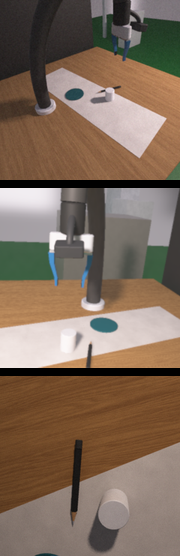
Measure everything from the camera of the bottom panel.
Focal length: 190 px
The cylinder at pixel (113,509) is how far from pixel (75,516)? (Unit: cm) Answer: around 8.2 cm
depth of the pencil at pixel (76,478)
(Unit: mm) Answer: around 292 mm
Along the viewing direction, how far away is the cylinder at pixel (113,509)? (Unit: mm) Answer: around 248 mm
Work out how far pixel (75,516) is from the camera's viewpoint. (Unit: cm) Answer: around 30.6 cm
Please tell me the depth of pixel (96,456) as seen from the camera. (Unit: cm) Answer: around 29.3 cm
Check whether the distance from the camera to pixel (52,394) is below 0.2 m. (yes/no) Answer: no
